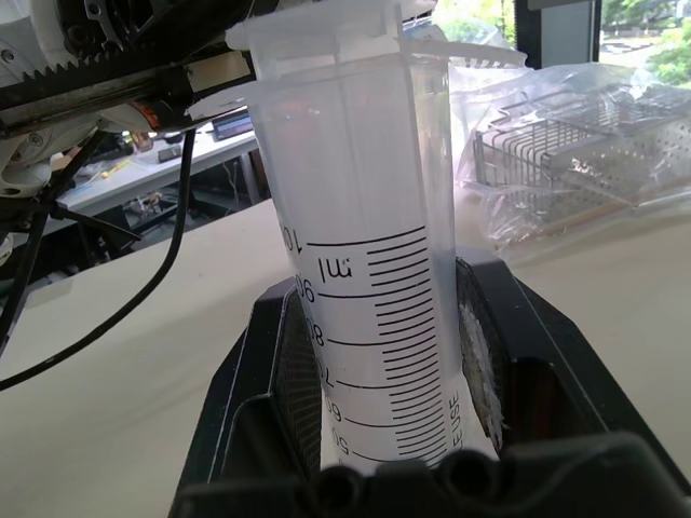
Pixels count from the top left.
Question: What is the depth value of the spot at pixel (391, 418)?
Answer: 87mm

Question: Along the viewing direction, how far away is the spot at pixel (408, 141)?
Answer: 69mm

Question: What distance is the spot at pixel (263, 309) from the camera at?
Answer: 82mm

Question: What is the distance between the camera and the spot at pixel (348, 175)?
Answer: 68mm

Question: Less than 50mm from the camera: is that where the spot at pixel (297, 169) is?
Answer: no

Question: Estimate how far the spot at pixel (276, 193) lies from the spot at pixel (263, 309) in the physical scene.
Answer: 22mm

